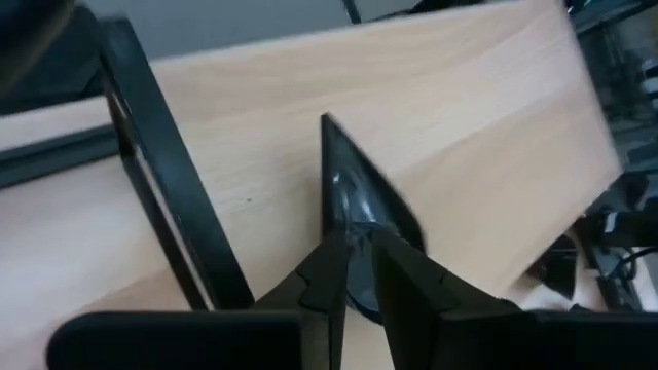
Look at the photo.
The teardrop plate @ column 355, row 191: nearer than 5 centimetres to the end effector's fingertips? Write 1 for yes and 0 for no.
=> 1
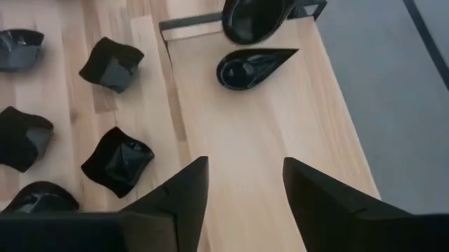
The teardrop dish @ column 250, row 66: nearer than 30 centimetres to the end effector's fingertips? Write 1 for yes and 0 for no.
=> 1
